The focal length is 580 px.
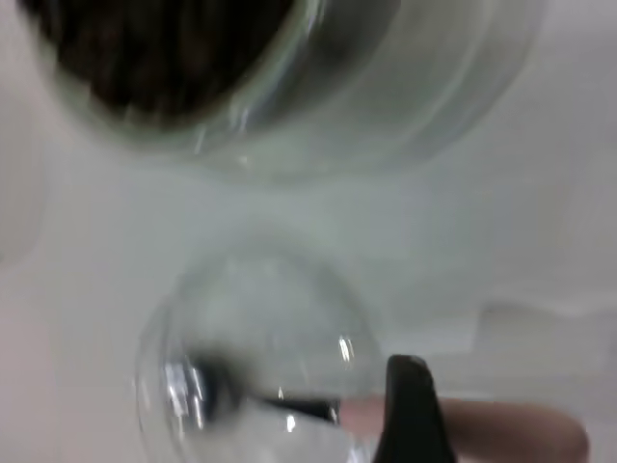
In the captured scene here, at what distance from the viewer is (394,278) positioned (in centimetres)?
17.7

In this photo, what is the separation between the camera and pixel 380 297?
18.0 centimetres

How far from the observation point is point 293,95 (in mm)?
190

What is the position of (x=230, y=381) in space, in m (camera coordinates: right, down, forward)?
(-0.026, 0.053, 0.215)

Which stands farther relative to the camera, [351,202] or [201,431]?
[201,431]

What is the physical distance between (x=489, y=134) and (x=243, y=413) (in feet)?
0.420

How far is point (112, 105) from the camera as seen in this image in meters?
0.127

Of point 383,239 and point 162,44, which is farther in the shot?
point 383,239

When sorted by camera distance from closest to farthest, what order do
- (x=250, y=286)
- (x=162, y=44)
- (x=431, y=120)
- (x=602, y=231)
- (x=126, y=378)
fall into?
(x=162, y=44), (x=602, y=231), (x=431, y=120), (x=250, y=286), (x=126, y=378)

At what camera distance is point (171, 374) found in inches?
9.09

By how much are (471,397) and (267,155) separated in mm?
100

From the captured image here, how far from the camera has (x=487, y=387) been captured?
165mm

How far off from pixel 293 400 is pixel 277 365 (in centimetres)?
1.5

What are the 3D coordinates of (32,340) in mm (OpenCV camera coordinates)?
(-128, 49, 280)

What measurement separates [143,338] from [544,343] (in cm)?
15.3

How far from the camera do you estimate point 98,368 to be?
25.5cm

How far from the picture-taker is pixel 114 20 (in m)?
0.129

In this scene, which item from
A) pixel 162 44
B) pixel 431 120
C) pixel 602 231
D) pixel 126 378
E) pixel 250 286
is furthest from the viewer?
pixel 126 378

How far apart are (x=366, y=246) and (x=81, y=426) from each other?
0.543 ft

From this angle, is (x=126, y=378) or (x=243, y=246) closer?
(x=243, y=246)

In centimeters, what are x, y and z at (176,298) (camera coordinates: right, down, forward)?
(-4.9, 2.4, 22.6)

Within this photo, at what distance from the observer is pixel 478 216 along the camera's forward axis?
0.162m

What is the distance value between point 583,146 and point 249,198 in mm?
106
